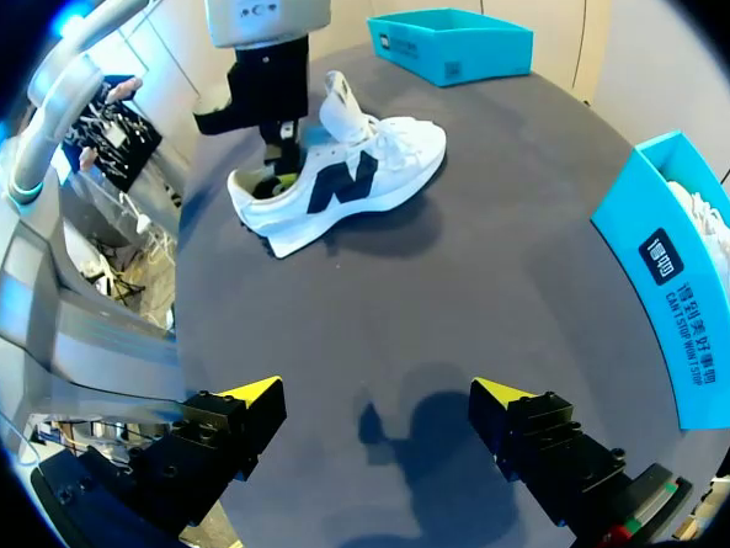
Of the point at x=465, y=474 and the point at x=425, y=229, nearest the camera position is the point at x=465, y=474.
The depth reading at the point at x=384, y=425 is 227mm.
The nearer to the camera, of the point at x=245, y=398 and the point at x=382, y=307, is the point at x=245, y=398.
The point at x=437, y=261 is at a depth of 284mm.
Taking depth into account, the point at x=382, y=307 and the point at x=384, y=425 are 126mm apart.
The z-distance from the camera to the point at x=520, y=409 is 66mm.
